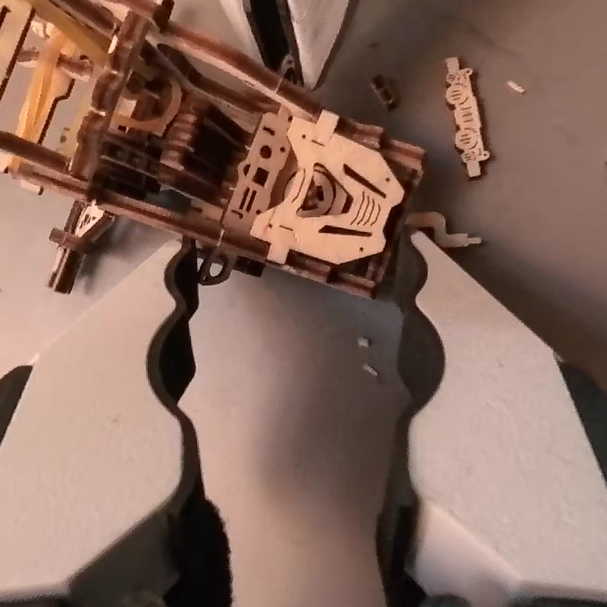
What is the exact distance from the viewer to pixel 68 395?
0.085 m

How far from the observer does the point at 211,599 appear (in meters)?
0.157

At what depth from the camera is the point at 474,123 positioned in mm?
149

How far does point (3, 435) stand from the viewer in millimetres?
79

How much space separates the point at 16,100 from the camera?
0.618ft
